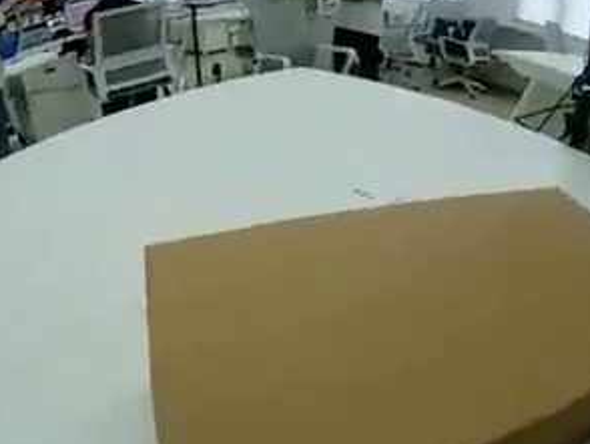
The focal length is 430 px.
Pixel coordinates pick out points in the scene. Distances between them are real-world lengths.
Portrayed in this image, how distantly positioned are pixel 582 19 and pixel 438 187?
440.3 cm

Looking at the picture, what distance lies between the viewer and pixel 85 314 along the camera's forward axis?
30.1 centimetres

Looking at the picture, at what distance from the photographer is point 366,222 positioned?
0.763 feet

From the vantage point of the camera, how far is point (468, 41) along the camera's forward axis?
3.694 meters

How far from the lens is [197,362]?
0.493 feet

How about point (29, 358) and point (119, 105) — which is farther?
point (119, 105)

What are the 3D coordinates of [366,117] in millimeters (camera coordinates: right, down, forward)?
(119, -178, 696)

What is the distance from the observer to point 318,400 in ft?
0.445

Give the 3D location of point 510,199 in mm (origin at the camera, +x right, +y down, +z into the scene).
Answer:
(144, -20, 259)

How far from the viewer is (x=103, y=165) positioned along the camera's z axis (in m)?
0.559

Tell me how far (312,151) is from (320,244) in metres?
0.364

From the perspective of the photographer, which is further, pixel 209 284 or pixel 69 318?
pixel 69 318

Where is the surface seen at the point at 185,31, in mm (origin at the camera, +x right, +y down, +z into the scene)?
(-973, -1812, 3588)

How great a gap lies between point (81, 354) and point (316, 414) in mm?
212

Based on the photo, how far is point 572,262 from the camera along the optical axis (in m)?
0.202

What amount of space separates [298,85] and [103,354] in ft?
2.486

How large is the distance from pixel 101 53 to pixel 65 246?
7.254 feet

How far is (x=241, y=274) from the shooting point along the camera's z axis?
0.195 meters

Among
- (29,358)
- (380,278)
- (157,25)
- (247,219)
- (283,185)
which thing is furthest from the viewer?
(157,25)

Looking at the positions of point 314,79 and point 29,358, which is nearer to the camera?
point 29,358

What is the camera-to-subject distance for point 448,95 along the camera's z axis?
146.37 inches

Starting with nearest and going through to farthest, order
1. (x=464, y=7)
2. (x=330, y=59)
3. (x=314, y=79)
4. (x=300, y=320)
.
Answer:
1. (x=300, y=320)
2. (x=314, y=79)
3. (x=330, y=59)
4. (x=464, y=7)

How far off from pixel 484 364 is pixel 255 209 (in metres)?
0.310
